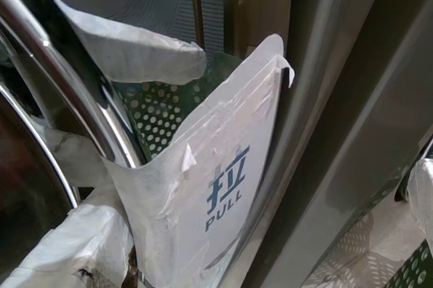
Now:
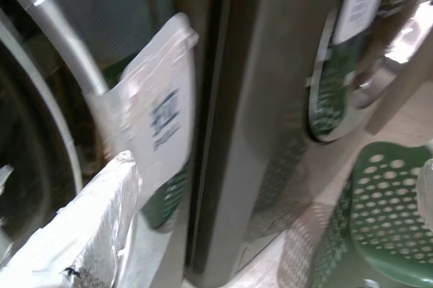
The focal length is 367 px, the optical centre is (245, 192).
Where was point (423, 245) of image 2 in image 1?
out of view
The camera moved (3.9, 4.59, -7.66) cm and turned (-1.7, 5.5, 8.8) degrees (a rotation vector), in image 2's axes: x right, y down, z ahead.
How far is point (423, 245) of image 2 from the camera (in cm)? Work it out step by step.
In image 1: out of view, so can't triangulate
Estimated depth ~ 77.1 cm
